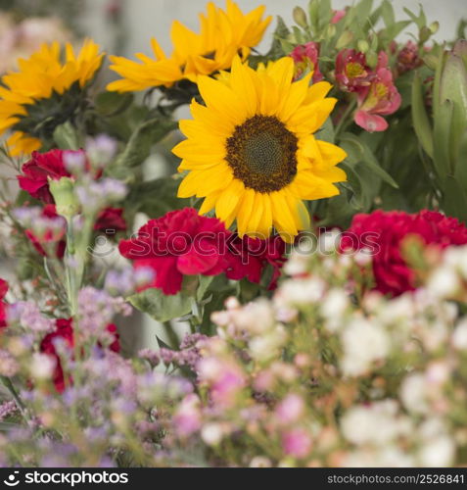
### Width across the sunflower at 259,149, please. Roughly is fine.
Approx. 4 in

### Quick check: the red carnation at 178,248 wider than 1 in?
Yep

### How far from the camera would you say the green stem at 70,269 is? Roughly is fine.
Approx. 26 in

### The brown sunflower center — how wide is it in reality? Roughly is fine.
Approx. 2 in

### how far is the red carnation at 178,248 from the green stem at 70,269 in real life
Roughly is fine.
Approx. 3 in

